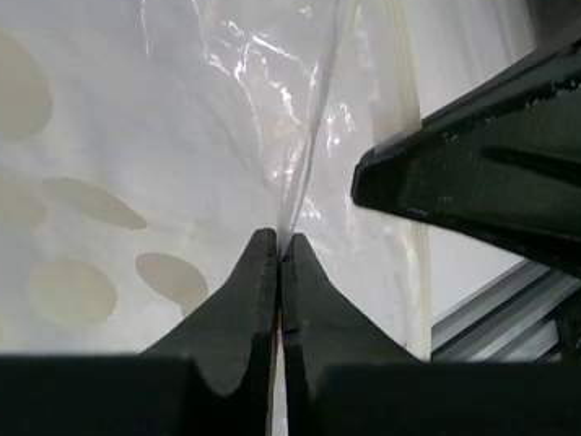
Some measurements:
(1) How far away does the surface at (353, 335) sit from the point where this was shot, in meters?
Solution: I'd estimate 0.087 meters.
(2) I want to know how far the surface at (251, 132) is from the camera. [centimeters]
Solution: That's 30.3 centimeters.
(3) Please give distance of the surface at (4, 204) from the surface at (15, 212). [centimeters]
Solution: Around 0.6 centimeters.
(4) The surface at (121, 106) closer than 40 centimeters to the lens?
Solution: Yes
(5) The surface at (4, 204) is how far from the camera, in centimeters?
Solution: Looks like 27.7 centimeters.
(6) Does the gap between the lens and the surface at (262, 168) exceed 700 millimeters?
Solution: No
